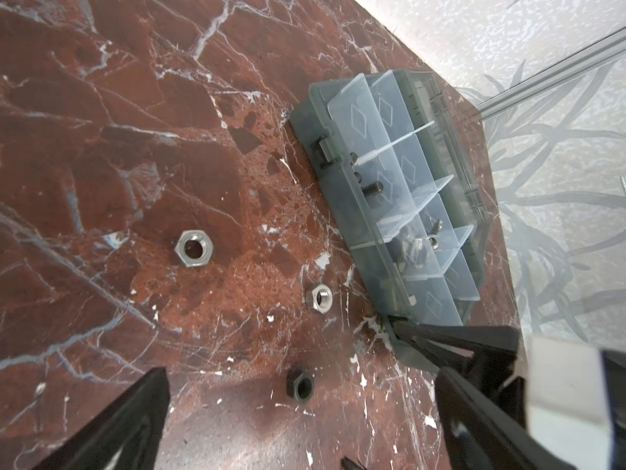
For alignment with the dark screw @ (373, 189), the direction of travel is right.
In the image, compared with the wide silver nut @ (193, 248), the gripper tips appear lower.
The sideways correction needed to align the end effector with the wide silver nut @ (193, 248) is 8 centimetres to the left.
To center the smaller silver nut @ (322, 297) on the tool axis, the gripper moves 2 centimetres to the right and 8 centimetres down.
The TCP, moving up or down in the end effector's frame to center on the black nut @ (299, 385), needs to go 12 centimetres down.
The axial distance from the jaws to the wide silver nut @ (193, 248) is 11 centimetres.
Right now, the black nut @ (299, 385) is 15 centimetres from the gripper tips.
